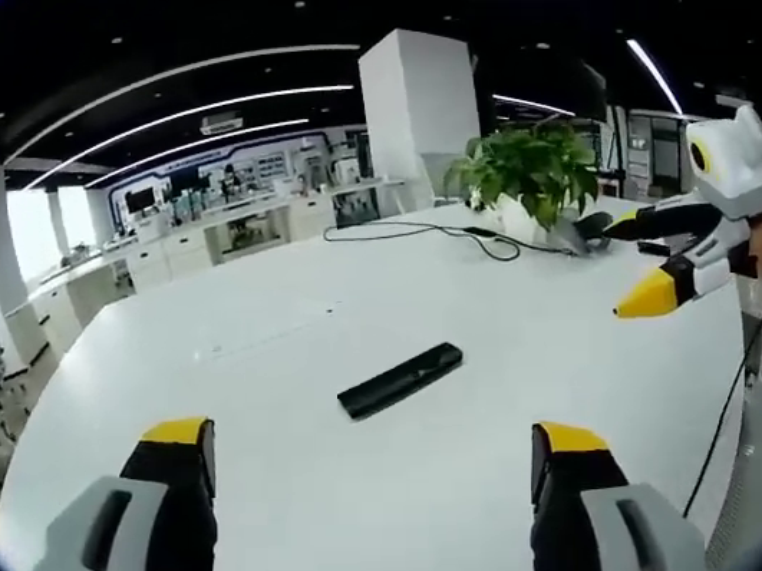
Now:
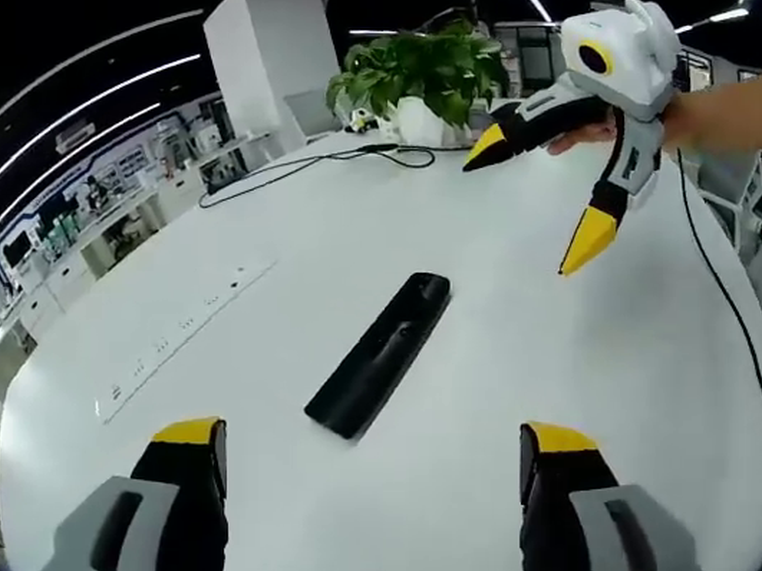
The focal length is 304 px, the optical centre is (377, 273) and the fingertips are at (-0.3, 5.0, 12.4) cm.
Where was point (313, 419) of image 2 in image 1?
[341, 403]
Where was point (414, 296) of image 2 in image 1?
[436, 356]
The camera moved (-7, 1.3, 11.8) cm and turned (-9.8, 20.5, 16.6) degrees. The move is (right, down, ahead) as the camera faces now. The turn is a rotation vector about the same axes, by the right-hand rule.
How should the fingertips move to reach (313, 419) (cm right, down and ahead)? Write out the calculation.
In image 1: (341, 403)
Lens distortion: too large to triangulate
Depth by eye ~ 17.2 cm
Right of the camera ~ -4.0 cm
Down from the camera ~ 9.1 cm
From the fingertips = (right, down, depth) - fingertips = (-4.0, 9.1, 17.2) - (-0.3, 5.0, 12.4) = (-3.7, 4.1, 4.8) cm
Between the fingers? no
